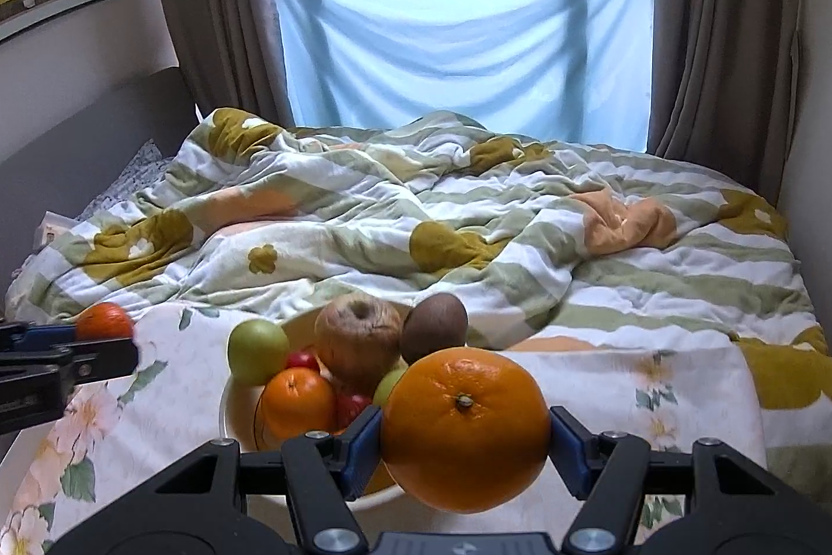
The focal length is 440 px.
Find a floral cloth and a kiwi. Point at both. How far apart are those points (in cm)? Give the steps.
Floral cloth: pixel (690, 384), depth ≈ 31.6 cm
Kiwi: pixel (435, 321), depth ≈ 29.8 cm
Difference across the image ≈ 21.1 cm
Depth difference = 31.6 - 29.8 = 1.8 cm
Total distance = √(difference across the image² + depth difference²) = √(21.1² + 1.8²) = 21.2 cm
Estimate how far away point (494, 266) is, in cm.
63.1
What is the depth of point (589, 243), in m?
0.747
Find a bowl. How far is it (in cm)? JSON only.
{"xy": [238, 419], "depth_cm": 29.1}
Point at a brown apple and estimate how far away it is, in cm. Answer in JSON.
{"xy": [358, 342], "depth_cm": 29.6}
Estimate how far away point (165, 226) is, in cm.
86.6
